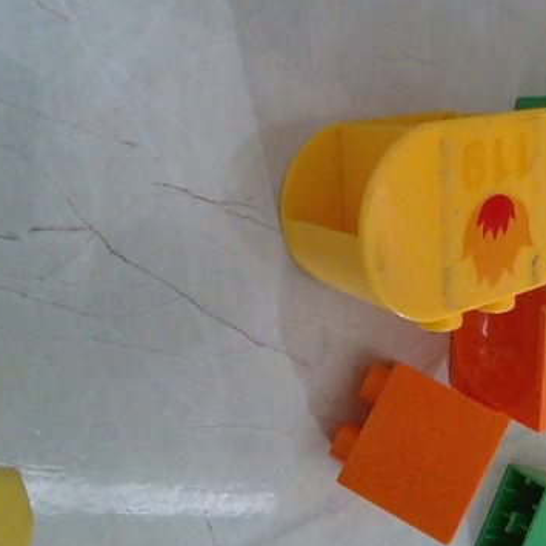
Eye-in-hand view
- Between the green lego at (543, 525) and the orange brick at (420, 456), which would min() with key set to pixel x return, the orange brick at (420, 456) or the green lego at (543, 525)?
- The orange brick
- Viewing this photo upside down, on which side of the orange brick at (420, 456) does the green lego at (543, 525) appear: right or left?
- Left
